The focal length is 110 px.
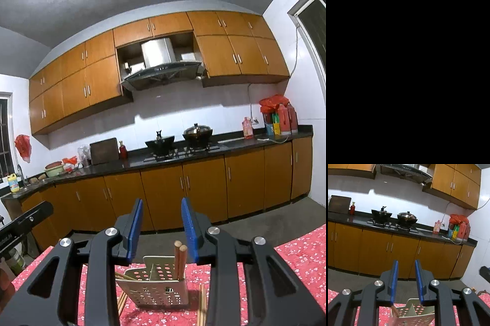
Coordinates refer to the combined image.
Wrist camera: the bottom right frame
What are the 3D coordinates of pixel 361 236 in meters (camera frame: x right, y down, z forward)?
(-0.579, -0.102, 1.213)

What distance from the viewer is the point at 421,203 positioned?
1.82 meters

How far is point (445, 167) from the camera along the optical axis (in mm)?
1350

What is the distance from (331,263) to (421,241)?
1332 millimetres

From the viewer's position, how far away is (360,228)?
1181 mm

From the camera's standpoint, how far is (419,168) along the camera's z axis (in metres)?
1.59

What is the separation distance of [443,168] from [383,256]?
1.66 meters

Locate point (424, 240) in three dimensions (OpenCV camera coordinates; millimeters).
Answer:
(214, -63, 1439)

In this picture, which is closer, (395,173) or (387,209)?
(395,173)

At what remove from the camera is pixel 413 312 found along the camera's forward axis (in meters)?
0.28

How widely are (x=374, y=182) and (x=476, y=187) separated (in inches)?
77.33

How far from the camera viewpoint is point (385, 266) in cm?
143.5

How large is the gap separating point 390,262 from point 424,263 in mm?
506

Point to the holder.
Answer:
(410,318)

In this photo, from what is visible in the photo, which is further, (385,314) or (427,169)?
(427,169)

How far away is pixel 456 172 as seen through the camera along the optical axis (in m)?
1.41

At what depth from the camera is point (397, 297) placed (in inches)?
47.67
